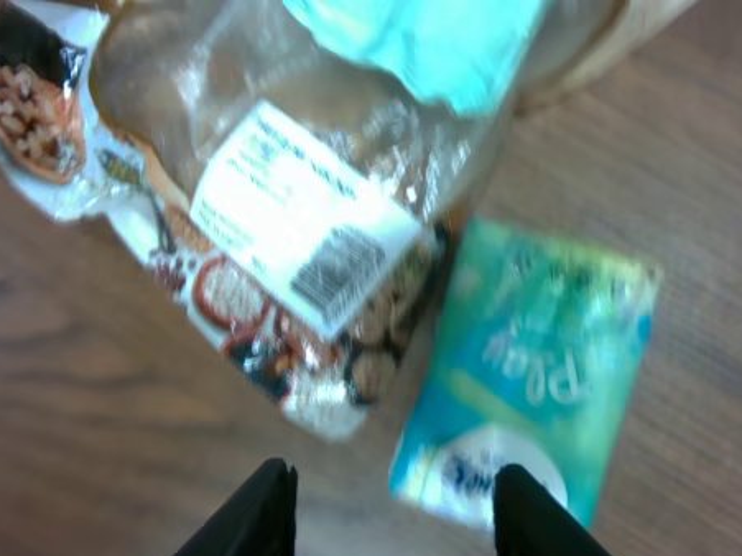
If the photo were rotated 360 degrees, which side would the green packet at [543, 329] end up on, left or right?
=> right
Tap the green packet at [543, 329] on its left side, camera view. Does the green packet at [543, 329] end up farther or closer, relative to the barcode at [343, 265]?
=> farther
